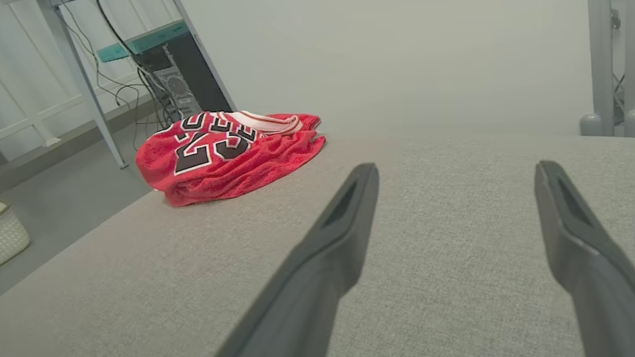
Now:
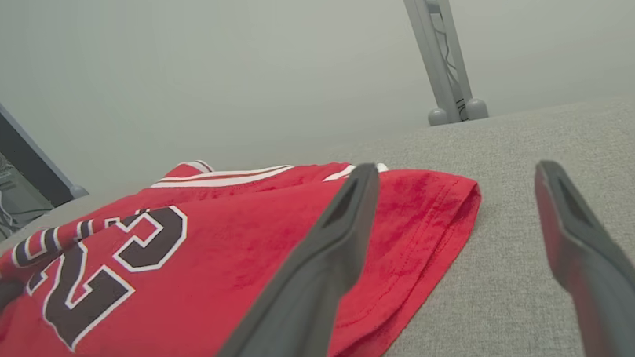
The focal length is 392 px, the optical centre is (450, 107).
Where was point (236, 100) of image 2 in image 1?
[395, 67]
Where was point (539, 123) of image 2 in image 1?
out of view
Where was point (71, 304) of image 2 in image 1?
hidden
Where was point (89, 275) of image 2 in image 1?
hidden
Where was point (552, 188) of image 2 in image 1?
on the gripper
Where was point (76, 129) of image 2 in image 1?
[256, 67]
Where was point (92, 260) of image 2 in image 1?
hidden
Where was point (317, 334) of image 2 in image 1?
on the gripper
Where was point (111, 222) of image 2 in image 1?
hidden
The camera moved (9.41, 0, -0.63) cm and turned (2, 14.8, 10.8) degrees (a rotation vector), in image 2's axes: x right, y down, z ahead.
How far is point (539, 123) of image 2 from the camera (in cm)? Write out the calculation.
Match in image 1: out of view, so can't triangulate
Depth ≈ 38.5 cm
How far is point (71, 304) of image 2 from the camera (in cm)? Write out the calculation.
Match in image 1: hidden, so can't triangulate
Depth ≈ 21.0 cm
